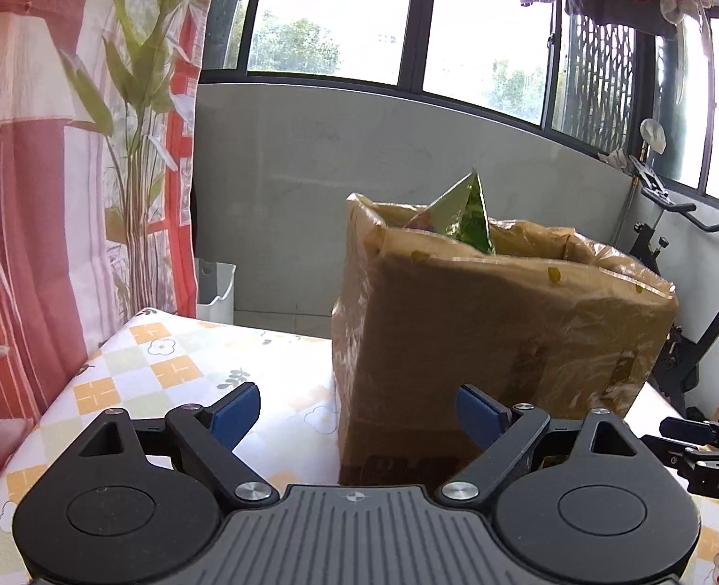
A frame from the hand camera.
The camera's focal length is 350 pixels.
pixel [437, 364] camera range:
217 mm.
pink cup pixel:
Not in view.
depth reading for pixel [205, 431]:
81 mm.
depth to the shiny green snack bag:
276 mm.
